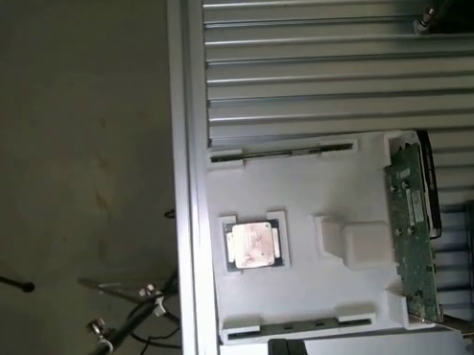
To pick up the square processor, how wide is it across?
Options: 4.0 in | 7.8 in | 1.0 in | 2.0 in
2.0 in
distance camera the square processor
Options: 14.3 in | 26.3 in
14.3 in
